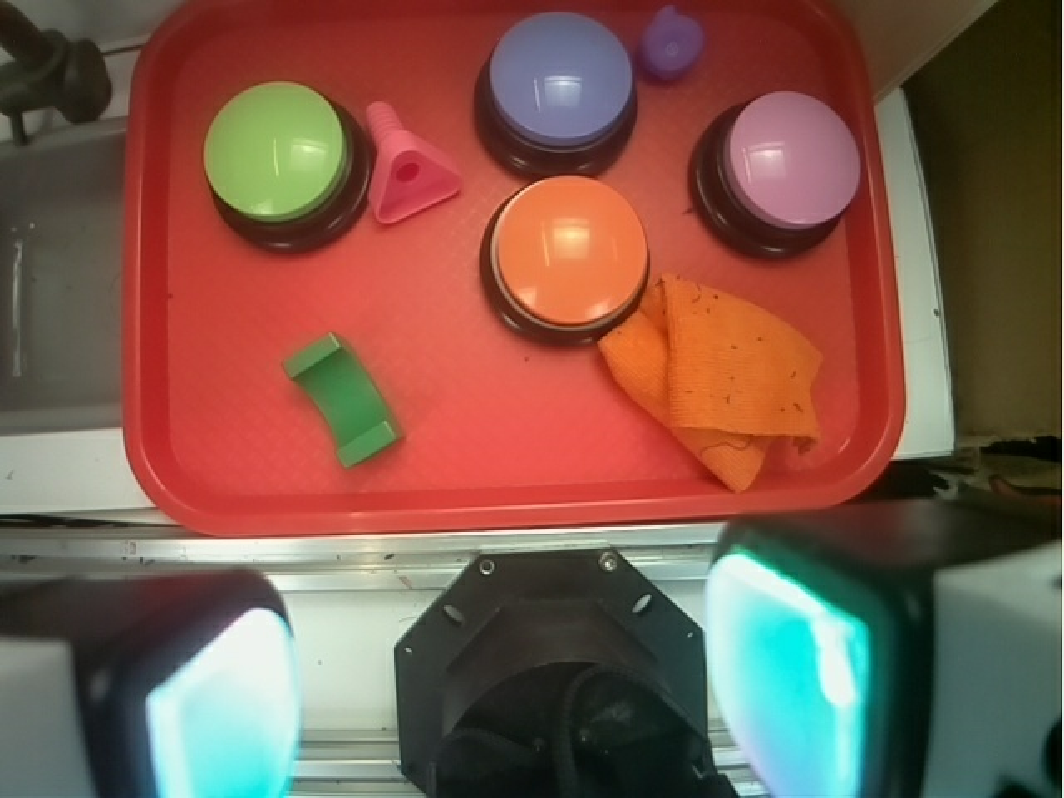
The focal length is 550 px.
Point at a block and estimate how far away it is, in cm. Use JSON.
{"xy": [339, 399], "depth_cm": 26.7}
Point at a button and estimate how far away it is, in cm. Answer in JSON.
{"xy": [278, 162], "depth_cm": 25.8}
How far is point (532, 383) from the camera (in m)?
0.288
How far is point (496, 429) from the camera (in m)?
0.286
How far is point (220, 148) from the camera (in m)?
0.258
